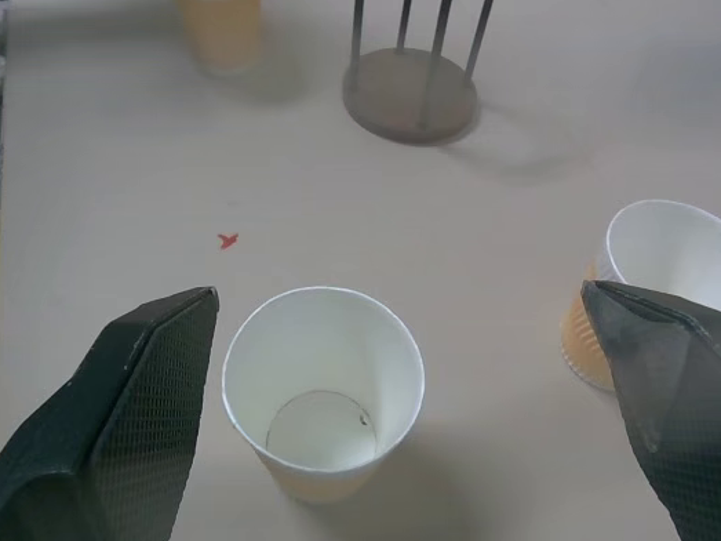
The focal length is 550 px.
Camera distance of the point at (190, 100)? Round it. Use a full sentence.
From where the picture was taken, the point at (190, 100) is about 40 centimetres away.

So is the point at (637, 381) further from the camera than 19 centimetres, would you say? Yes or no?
no

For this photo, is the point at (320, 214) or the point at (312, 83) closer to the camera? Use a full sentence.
Comparing how far the point at (320, 214) and the point at (312, 83) are from the camera, the nearer is the point at (320, 214).

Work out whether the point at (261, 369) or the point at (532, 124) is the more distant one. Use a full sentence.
Of the pair the point at (261, 369) and the point at (532, 124), the one farther out is the point at (532, 124).

